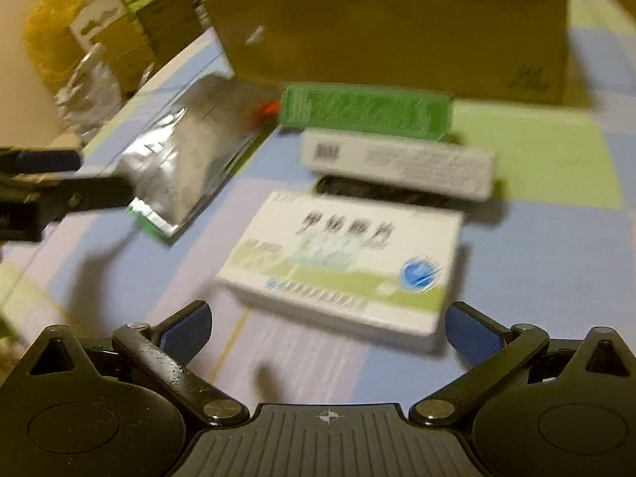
Q: Which way should the wrist camera pan, left or right, to push the silver foil pouch at (x=188, y=153) out of the image soonest?
A: right
Q: Is the silver foil pouch at (x=188, y=153)'s pixel x-coordinate less than half the image width?
A: yes
